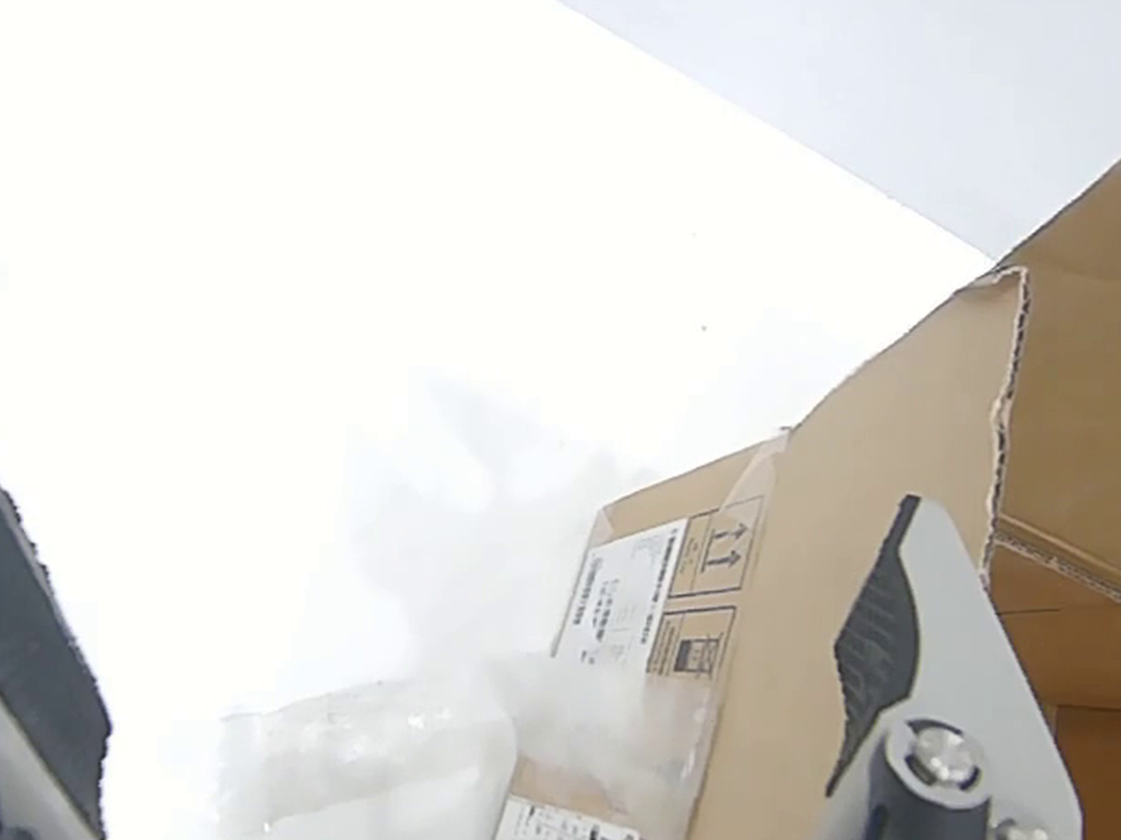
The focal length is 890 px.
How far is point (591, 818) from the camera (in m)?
0.313
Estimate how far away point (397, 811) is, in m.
0.388
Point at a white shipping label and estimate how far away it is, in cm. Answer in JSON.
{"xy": [625, 578], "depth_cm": 37.8}
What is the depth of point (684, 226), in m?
0.489
